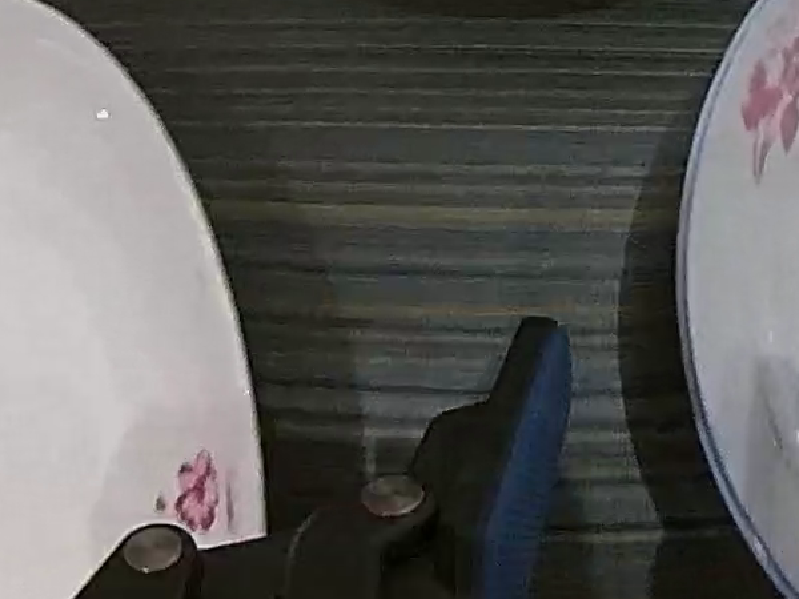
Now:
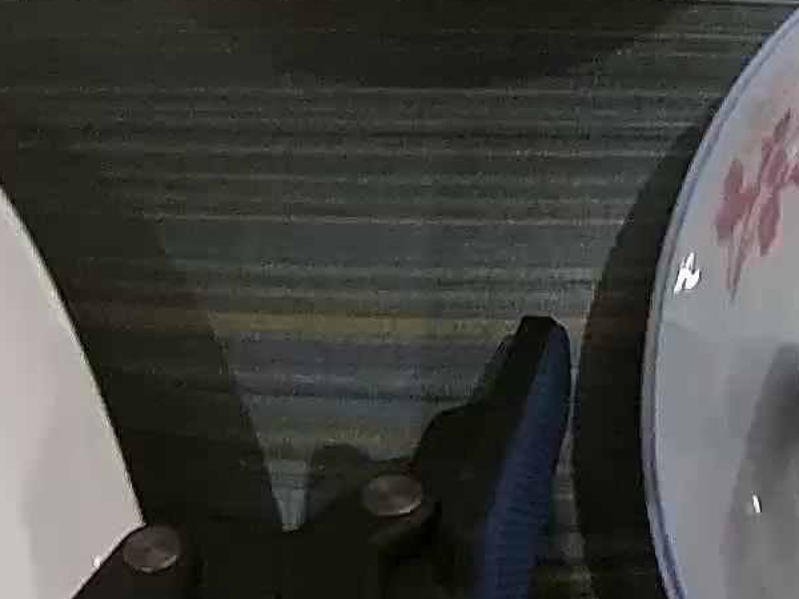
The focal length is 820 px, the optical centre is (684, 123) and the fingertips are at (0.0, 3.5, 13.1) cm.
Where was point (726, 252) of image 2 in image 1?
[752, 142]
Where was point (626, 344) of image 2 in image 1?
[668, 232]
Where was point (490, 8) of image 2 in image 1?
out of view
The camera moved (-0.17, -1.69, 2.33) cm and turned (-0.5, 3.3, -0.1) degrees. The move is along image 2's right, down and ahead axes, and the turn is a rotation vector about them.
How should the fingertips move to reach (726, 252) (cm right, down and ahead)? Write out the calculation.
In image 1: (752, 142)
Lens distortion: small
Without the rotation = (752, 142) rotated by (0.5, -3.3, 0.1) degrees = (705, 135)
Shift in y = 135 − 252 = -117 px
Pixels from centre = 135 − 123 = 12 px
Depth = (focal length × move down − pixels from centre × move ahead) / shift = (820 × (-1.69) − 12 × 2.33) / (-117) = (-1385.8 − 27.96) / (-117) = -1413.76 / (-117) = 12.1 cm
Right of the camera = (x − centre x) × depth / focal length = (726 − 684) × 12.1 / 820 = 0.6 cm
Down from the camera = (y − centre y) × depth / focal length = (252 − 123) × 12.1 / 820 = 1.9 cm
From the fingertips = (right, down, depth) − fingertips = (0.6, 1.9, 12.1) − (0.0, 3.5, 13.1) = (0.6, -1.6, -1.0) cm
Would closing now pinch that exact spot? maybe
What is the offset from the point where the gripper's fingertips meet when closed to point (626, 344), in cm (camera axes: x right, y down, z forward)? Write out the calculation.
In image 1: (668, 232)
Lens distortion: small
Without the rotation = (668, 232) rotated by (0.5, -3.3, 0.1) degrees = (621, 225)
Shift in y = 225 − 344 = -119 px
Pixels from centre = 225 − 123 = 102 px
Depth = (focal length × move down − pixels from centre × move ahead) / shift = (820 × (-1.69) − 102 × 2.33) / (-119) = (-1385.8 − 237.66) / (-119) = -1623.46 / (-119) = 13.6 cm
Right of the camera = (x − centre x) × depth / focal length = (626 − 684) × 13.6 / 820 = -1.0 cm
Down from the camera = (y − centre y) × depth / focal length = (344 − 123) × 13.6 / 820 = 3.7 cm
From the fingertips = (right, down, depth) − fingertips = (-1.0, 3.7, 13.6) − (0.0, 3.5, 13.1) = (-1.0, 0.2, 0.5) cm
Would closing now pinch that exact spot? maybe
